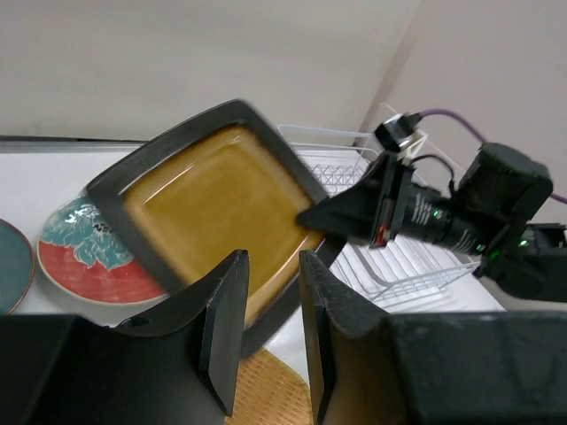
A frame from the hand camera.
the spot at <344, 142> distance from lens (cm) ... 104.1
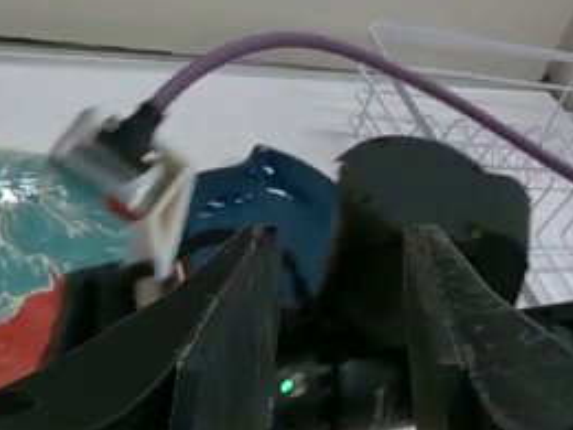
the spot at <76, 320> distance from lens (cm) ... 29.6
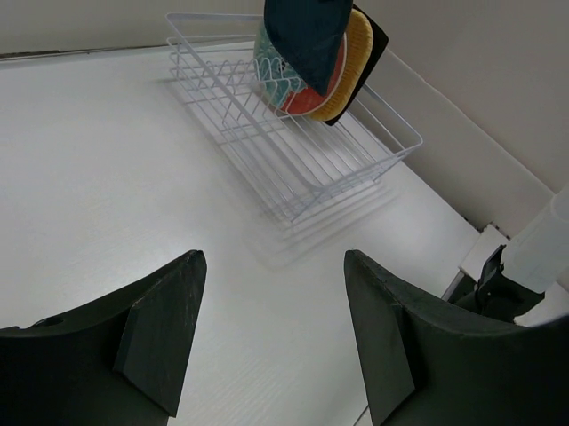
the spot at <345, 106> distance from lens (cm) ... 64.4
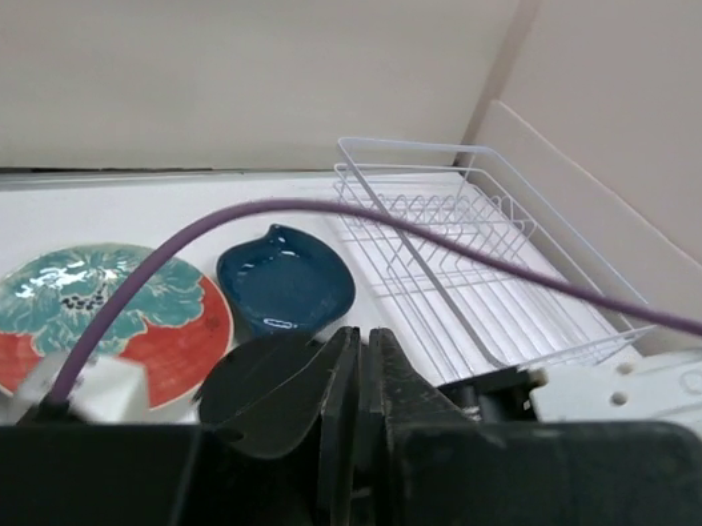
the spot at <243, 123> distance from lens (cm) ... 77.1
